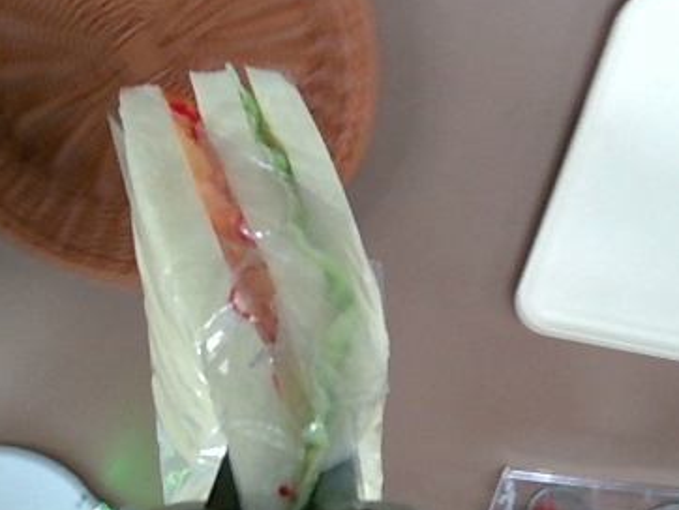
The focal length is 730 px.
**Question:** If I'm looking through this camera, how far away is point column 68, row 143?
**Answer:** 0.498 meters

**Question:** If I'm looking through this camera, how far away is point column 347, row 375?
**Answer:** 0.137 meters

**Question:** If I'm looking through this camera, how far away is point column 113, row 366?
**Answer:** 0.608 meters

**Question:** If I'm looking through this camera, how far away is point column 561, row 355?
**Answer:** 0.573 meters

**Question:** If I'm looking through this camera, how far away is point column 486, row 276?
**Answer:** 0.541 meters

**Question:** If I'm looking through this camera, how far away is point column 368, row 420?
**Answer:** 0.138 meters

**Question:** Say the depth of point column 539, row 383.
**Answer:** 0.588 meters

